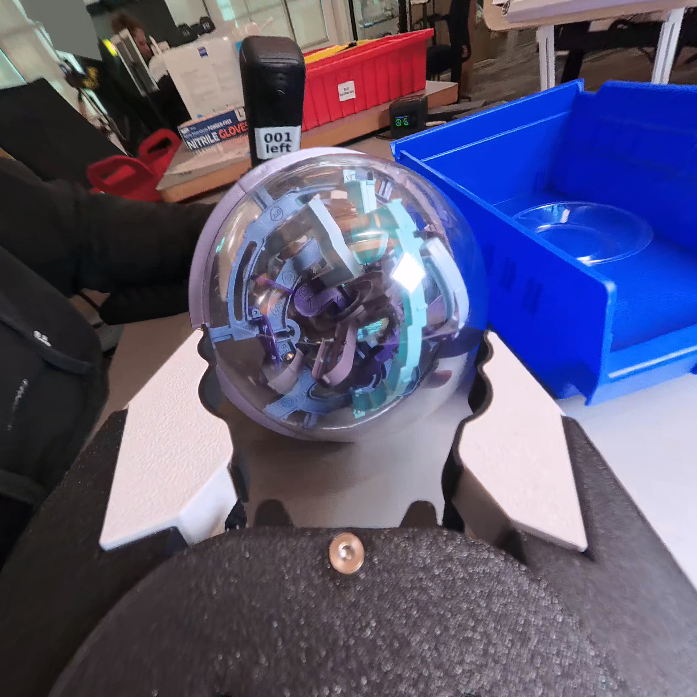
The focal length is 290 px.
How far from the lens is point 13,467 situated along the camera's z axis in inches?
8.47

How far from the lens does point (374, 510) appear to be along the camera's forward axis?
175mm

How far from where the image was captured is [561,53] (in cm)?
368.2

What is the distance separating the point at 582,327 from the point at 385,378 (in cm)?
10.3

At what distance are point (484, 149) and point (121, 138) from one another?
3.884m

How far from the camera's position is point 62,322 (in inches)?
11.90

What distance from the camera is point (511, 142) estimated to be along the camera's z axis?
327 millimetres

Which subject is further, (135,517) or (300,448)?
(300,448)

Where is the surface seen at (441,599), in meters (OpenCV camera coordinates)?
(0.014, 0.038, 0.044)

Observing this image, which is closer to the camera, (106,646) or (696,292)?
(106,646)

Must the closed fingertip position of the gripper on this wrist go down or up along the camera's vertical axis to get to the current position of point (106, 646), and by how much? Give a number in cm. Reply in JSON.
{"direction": "down", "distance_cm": 5.5}

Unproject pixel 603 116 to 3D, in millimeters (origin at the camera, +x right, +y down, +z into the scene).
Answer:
(252, -229, 289)

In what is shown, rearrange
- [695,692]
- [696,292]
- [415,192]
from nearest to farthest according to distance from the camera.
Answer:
[695,692] → [415,192] → [696,292]

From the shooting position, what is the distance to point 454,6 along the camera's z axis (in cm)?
257.5

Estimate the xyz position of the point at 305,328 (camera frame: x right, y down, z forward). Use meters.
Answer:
(-0.018, -0.008, 0.123)

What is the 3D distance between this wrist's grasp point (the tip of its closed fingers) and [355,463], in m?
0.101

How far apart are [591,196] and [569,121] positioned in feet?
0.283

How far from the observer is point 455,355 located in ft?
0.406

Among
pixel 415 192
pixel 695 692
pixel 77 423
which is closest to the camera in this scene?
pixel 695 692

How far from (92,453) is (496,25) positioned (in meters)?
0.621

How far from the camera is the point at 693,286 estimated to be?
226 mm

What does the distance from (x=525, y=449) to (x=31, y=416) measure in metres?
0.346

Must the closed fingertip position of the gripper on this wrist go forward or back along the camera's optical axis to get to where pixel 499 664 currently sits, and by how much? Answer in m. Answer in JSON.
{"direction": "back", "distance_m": 0.114}

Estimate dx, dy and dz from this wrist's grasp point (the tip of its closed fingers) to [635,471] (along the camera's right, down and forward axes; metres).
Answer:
(0.155, 0.081, 0.006)

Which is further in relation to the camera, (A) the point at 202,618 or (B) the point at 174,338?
(B) the point at 174,338

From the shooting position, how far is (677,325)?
20.7 centimetres

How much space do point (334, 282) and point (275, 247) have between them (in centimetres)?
2.9
